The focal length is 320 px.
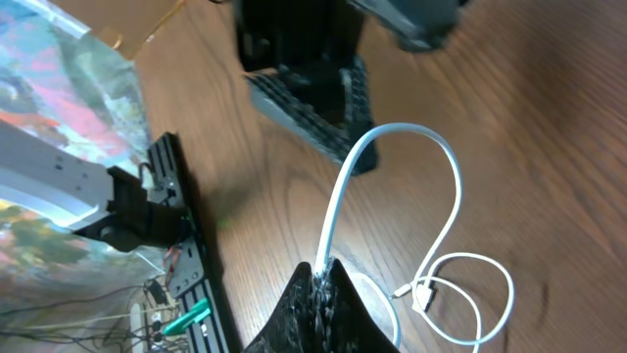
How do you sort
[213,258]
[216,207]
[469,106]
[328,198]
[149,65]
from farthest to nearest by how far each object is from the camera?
[149,65] > [216,207] > [213,258] > [328,198] > [469,106]

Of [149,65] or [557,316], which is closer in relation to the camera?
[557,316]

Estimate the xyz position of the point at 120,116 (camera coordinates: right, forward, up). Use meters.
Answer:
(-0.558, 0.929, 0.173)

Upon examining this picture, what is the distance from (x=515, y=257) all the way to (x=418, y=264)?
0.09 m

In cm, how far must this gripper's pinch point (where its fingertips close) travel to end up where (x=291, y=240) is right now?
32.4

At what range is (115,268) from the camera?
1468 millimetres

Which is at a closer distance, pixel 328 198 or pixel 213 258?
pixel 328 198

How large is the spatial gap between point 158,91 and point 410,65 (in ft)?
1.78

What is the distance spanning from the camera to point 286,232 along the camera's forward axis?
0.42m

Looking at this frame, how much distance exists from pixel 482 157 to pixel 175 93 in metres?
0.58

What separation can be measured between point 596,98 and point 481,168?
11.9 cm

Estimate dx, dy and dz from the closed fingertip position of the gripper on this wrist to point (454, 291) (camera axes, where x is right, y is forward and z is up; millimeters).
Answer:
(140, 213, -79)

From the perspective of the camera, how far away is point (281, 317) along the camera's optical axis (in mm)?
64

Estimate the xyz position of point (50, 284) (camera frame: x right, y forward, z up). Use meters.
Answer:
(-1.122, 1.357, -0.474)

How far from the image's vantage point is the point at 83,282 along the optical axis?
144.1 cm

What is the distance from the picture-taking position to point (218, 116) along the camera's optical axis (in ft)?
1.85

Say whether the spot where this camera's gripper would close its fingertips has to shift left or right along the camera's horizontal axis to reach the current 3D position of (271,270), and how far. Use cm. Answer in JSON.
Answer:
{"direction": "left", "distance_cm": 5.0}

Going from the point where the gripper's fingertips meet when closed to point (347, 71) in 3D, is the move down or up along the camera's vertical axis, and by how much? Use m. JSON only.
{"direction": "up", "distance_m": 0.094}

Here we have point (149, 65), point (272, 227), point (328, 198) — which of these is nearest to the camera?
point (328, 198)

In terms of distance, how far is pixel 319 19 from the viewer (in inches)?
6.42

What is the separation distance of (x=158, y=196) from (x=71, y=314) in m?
1.35

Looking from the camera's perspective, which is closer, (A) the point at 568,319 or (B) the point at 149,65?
(A) the point at 568,319

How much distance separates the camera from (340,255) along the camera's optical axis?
0.38 meters

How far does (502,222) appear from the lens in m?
0.31

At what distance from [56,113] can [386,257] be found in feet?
3.10

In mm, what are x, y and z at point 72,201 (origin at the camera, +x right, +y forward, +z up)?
(-249, 330, -28)

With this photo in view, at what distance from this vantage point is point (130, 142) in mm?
1006
